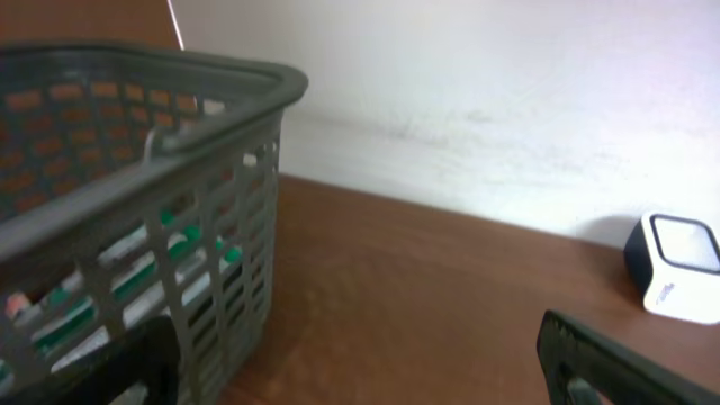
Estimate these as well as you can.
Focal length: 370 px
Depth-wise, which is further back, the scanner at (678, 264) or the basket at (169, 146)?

the scanner

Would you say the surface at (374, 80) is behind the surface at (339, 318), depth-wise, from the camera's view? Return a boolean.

true

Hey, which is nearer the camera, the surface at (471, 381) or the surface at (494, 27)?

the surface at (471, 381)

